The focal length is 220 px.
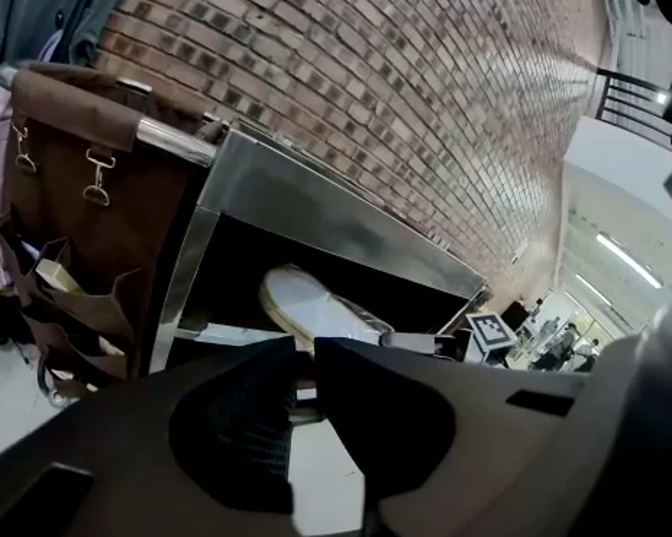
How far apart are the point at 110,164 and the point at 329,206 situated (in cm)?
21.9

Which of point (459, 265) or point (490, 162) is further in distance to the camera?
point (490, 162)

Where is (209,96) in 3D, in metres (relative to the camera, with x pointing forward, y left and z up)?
(0.419, 0.343, 0.463)

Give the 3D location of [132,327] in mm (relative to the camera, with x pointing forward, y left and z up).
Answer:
(254, 301, -106)

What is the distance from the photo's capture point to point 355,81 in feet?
1.782

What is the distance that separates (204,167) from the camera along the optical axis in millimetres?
157

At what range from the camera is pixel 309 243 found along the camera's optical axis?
0.247 metres

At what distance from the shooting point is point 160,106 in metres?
0.324

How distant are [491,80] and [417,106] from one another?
1.704 ft

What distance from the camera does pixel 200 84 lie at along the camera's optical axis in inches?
15.28

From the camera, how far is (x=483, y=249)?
1.697 metres

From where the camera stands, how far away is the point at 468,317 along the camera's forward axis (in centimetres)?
30.9

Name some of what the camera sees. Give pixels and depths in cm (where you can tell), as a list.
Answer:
- cart [287,184]: 19.2 cm
- slipper [315,300]
- brown bag [97,178]

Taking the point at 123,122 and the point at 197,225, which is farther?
the point at 197,225

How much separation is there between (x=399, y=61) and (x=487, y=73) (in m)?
0.547

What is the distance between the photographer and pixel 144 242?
191 mm

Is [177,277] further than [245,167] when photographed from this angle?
Yes

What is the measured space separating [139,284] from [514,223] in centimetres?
243.2
